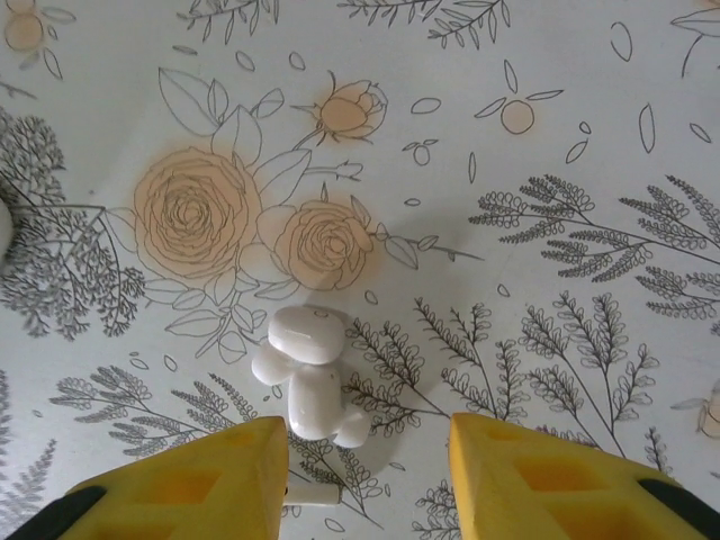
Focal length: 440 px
Guess how far the point at <123, 368> is from the lens.
(a) 20.0 inches
(b) 5.4 inches
(c) 12.9 inches
(d) 8.4 inches
b
Between the point at <606, 487> and the point at <533, 95>, what's closest to the camera?
(a) the point at <606, 487>
(b) the point at <533, 95>
a
Please tell me the depth of the point at <123, 239> as seen from the camera.
(a) 10.3 inches
(b) 5.3 inches
b
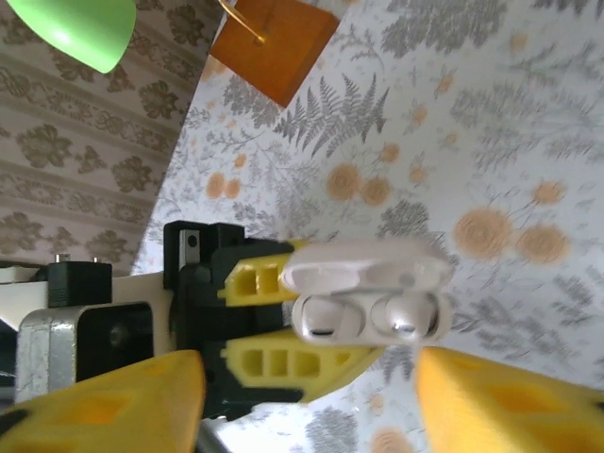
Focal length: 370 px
Guess how far the point at <185, 172> is from the lens.
(a) 15.2 inches
(b) 10.1 inches
(c) 22.9 inches
c
Between the point at <5, 279> and the point at <162, 166>, what's closest to the camera?
(a) the point at <162, 166>
(b) the point at <5, 279>
b
Please tell me the depth of the point at <427, 139> as seen from the camera.
(a) 13.2 inches
(b) 7.8 inches
(c) 4.6 inches
a
